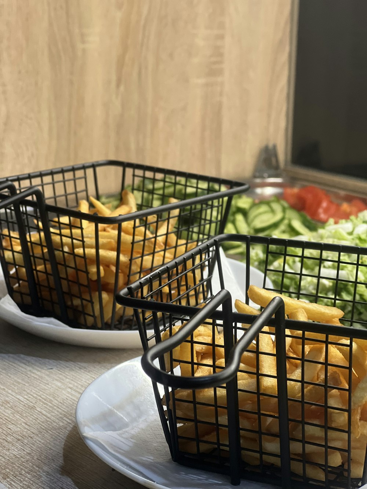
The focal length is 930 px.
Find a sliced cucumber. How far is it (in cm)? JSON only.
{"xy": [267, 220], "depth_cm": 133.2}
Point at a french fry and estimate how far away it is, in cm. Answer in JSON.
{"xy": [295, 305], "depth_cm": 62.4}
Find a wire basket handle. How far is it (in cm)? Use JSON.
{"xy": [189, 330], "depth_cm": 50.5}
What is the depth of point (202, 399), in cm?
57.8
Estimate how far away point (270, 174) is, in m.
1.68
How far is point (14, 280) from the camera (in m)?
0.90
